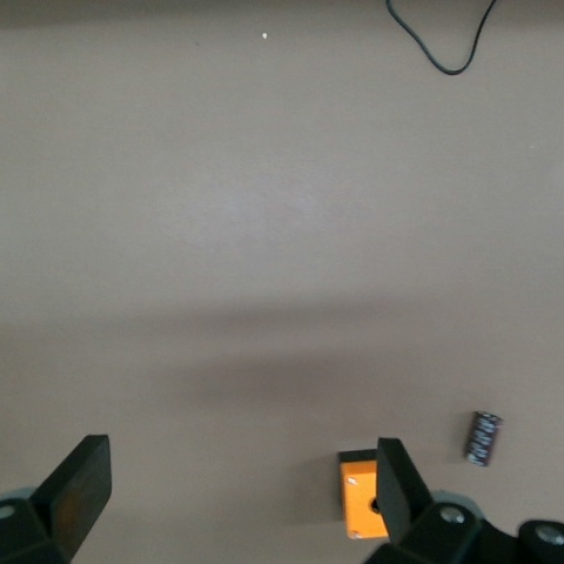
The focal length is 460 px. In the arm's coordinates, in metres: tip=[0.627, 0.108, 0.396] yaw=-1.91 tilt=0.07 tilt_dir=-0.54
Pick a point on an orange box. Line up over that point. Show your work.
Orange box: pixel (360, 494)
Spot straight below the gripper: (261, 317)
Error right in the image ≈ 0.111 m
Error up in the image ≈ -0.200 m
Image right, in the arm's axes = (cos(yaw), sin(yaw)) = (cos(-1.91), sin(-1.91)) = (-0.333, -0.943)
Image up, in the arm's axes = (-sin(yaw), cos(yaw)) = (0.943, -0.333)
Move = error right × image right + error up × image up = 0.111 × (-0.333, -0.943) + (-0.200) × (0.943, -0.333) = (-0.226, -0.038) m
Target = tip + move = (0.627, 0.108) + (-0.226, -0.038) = (0.401, 0.070) m
Length of the move = √((-0.226)² + (-0.038)²) = 0.229 m
Lined up already (within 0.02 m)? 0.229 ≥ 0.02, so no
